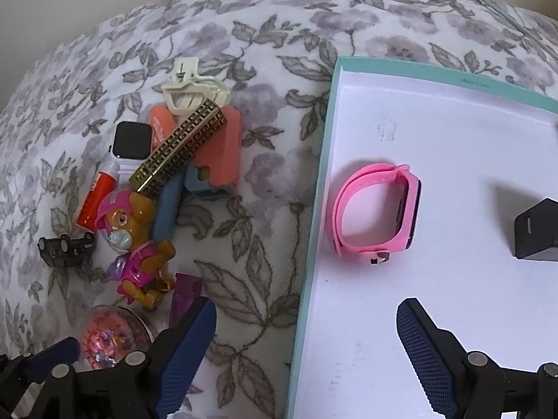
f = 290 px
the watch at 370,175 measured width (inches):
2.0
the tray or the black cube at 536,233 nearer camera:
black cube
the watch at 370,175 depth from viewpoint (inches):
6.8
